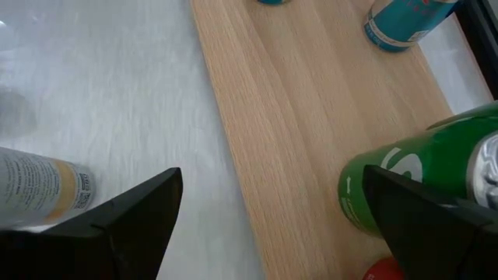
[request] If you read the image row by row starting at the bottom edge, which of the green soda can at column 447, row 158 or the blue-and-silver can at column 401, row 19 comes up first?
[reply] the green soda can
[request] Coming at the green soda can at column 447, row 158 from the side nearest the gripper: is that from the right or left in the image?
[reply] left
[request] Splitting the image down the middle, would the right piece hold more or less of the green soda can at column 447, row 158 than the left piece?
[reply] more
